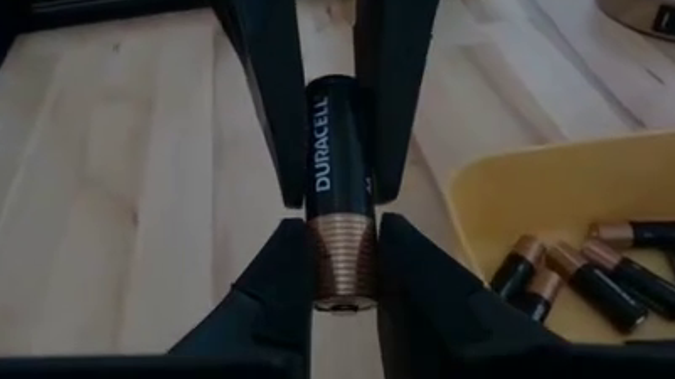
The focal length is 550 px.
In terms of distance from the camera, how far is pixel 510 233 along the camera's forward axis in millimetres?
297

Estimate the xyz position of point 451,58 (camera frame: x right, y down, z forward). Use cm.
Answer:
(9.0, -10.4, 44.0)

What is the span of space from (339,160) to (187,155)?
0.28m

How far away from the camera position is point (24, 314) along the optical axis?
0.916ft

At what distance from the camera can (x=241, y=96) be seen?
41.2cm

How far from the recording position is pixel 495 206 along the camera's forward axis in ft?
0.94

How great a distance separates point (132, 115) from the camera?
401 mm

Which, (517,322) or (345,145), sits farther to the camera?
(345,145)

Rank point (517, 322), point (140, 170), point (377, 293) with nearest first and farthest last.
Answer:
point (517, 322) → point (377, 293) → point (140, 170)

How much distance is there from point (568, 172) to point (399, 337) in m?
0.22

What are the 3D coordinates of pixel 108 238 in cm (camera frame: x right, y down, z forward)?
(-13.6, 2.9, 31.6)

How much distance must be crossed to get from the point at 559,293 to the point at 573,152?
69mm

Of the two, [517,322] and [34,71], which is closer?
[517,322]

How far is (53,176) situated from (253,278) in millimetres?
331

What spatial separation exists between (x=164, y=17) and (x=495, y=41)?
1.004ft

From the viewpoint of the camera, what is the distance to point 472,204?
278 mm

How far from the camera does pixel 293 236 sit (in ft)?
0.32

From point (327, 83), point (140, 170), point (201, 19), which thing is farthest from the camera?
point (201, 19)

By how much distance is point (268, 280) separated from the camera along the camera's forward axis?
3.10 inches

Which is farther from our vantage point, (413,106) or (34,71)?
(34,71)

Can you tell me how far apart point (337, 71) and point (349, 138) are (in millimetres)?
329

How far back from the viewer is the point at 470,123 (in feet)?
1.25

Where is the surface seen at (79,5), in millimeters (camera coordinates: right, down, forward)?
(-250, -178, 499)
